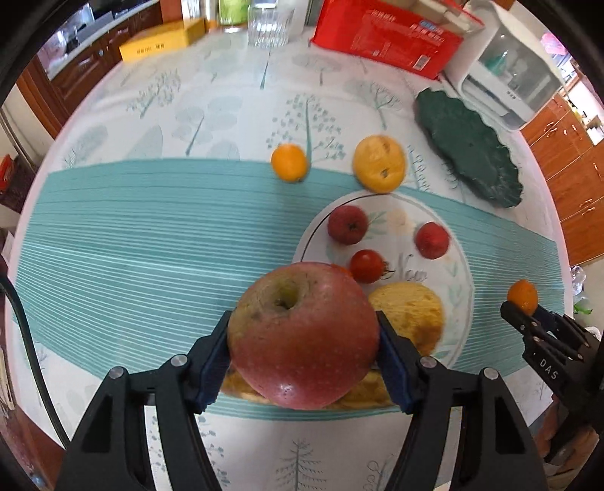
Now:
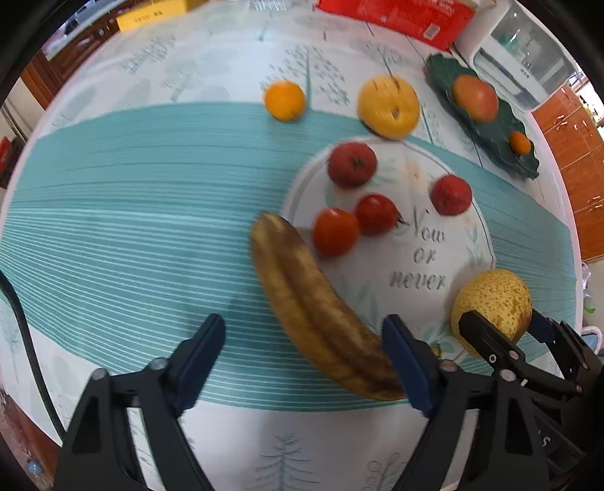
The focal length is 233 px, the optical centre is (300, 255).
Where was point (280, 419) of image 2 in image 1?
[294, 429]
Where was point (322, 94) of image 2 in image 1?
[321, 149]
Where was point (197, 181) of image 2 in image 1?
[218, 239]
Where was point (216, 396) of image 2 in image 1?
[242, 413]
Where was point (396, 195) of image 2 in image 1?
[385, 246]
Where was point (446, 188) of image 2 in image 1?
[427, 236]
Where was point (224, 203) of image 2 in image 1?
[243, 260]
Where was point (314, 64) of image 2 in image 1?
[312, 115]
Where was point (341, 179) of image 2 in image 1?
[339, 239]
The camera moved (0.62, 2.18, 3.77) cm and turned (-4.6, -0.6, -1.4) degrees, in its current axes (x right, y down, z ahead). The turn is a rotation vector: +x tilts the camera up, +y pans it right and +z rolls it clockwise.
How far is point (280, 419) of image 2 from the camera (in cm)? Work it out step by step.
Same point in image 1: (294, 429)
Lens distortion: too large to triangulate
Depth ≈ 12.0 cm
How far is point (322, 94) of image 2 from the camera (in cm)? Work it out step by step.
Same point in image 1: (321, 149)
Lens distortion: too large to triangulate
Depth ≈ 17.5 cm
